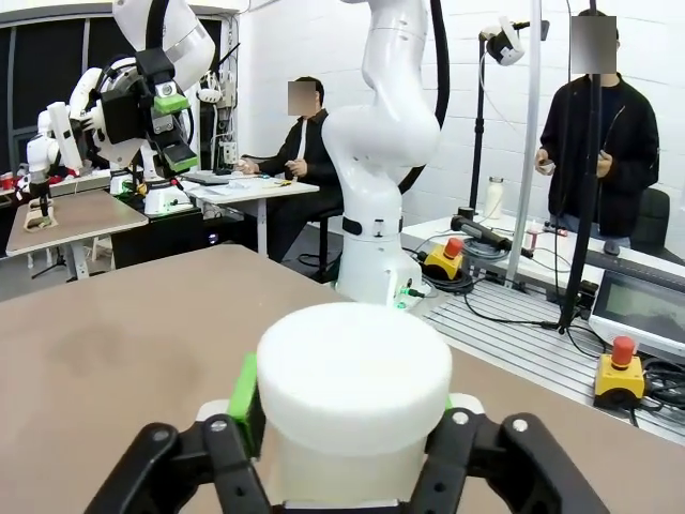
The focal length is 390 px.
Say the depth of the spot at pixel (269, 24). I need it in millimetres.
3615
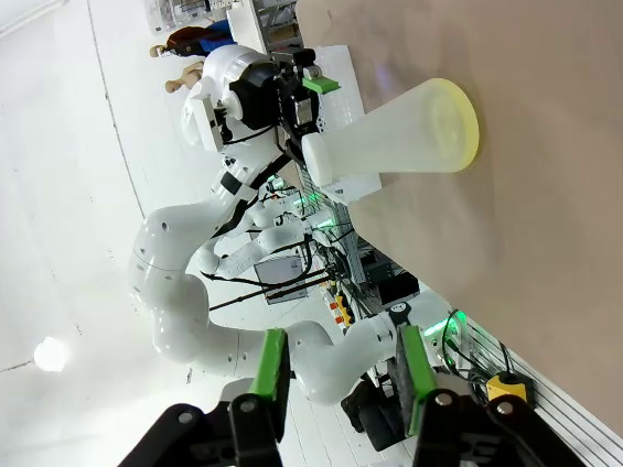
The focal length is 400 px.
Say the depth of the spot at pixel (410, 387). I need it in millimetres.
112
